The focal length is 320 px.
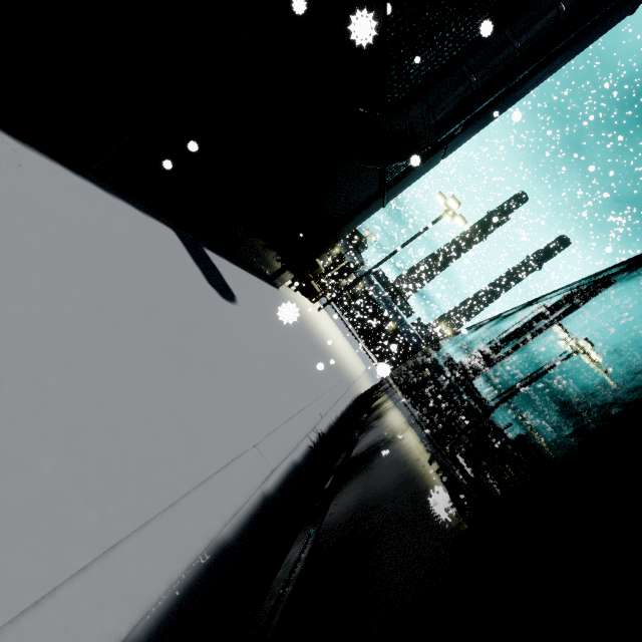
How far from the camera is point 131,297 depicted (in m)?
3.39

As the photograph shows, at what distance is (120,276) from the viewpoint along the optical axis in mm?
3479

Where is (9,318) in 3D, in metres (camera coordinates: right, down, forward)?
(-2.00, -0.02, 2.06)

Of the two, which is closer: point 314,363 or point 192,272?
point 192,272

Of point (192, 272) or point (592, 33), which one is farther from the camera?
point (592, 33)

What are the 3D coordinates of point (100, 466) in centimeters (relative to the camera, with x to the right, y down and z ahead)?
(-134, 89, 196)

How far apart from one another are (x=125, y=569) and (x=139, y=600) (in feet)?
0.54

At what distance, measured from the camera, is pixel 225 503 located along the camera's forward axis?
8.48 ft

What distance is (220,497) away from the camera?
2596 millimetres

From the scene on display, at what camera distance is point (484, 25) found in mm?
3297

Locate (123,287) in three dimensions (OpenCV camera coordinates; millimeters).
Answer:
(-2084, -355, 3395)

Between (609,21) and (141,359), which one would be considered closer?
(141,359)

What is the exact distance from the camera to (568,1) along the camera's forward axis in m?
5.05

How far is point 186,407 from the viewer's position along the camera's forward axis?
301cm

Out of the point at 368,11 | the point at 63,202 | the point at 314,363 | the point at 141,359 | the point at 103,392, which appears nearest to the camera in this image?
the point at 103,392

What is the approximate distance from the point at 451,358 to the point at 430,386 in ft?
3.89

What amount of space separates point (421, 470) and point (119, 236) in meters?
4.37

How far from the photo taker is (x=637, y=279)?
1873 mm

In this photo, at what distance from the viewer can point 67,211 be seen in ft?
11.3

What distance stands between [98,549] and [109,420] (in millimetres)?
799

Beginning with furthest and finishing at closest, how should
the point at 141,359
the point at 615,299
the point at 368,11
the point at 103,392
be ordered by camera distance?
the point at 368,11 > the point at 141,359 > the point at 103,392 > the point at 615,299

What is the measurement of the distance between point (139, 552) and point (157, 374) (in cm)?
149

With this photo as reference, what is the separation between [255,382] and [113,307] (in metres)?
2.19
